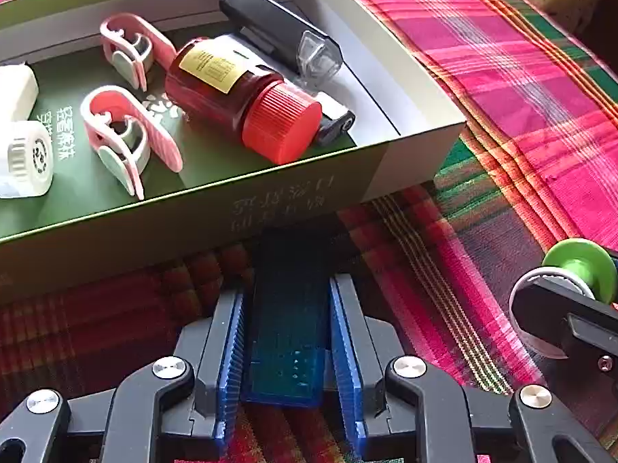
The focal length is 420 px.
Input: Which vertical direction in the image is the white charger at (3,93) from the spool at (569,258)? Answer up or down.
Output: up
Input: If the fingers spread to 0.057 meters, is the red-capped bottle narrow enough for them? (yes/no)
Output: yes
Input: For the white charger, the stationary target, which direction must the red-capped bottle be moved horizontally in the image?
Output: left
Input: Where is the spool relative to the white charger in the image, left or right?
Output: right
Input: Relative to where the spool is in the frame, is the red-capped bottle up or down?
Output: up
